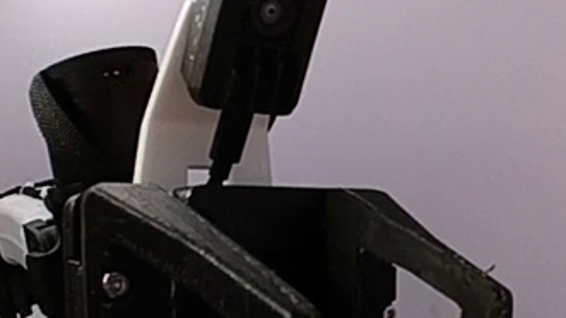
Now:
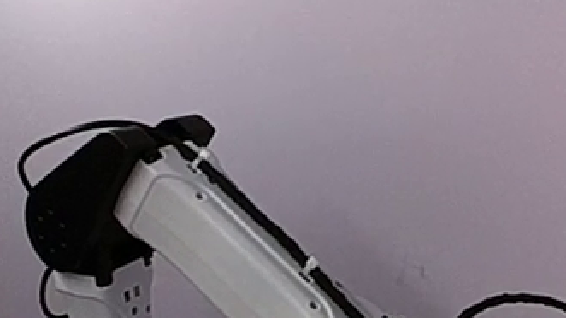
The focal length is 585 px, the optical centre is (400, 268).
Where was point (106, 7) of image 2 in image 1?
[130, 20]
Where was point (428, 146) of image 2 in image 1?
[465, 167]
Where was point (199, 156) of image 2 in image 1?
moved
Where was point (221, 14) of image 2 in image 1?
hidden
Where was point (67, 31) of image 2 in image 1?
[89, 45]
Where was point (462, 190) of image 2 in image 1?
[501, 214]
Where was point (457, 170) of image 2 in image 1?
[496, 192]
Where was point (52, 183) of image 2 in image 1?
moved
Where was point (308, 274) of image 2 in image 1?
moved
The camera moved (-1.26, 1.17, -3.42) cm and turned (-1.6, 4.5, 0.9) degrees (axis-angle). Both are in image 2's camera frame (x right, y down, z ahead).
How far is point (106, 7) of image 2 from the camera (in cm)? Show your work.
In image 1: (130, 20)
Lens distortion: too large to triangulate
Depth ≈ 55.1 cm
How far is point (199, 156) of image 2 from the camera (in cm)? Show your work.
In image 1: it moved, so can't triangulate
Depth ≈ 35.4 cm
